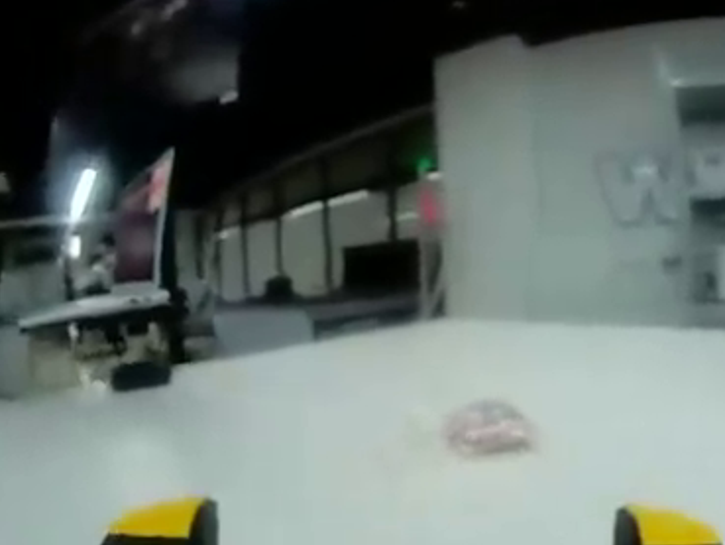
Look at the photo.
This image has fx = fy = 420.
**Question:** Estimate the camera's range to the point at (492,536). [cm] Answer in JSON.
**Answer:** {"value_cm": 18.4}

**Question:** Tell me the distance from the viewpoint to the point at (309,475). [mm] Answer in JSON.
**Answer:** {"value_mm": 280}

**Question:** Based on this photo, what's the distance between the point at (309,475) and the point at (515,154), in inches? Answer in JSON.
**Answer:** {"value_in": 114.5}

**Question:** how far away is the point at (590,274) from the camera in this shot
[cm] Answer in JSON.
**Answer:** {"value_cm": 233.6}

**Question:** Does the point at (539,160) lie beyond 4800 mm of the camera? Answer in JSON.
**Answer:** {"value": false}

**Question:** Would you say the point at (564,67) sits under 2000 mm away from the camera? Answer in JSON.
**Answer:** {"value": false}

